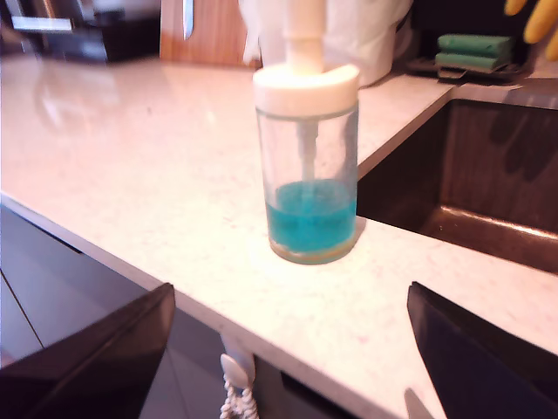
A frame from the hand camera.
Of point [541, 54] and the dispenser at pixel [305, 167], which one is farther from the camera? point [541, 54]
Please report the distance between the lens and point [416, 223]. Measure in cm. approx. 61.7cm
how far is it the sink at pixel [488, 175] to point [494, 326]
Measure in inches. approx. 23.6in
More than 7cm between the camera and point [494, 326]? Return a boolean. true
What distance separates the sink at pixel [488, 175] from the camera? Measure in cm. approx. 62.9cm
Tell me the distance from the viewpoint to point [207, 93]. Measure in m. approx. 0.671m
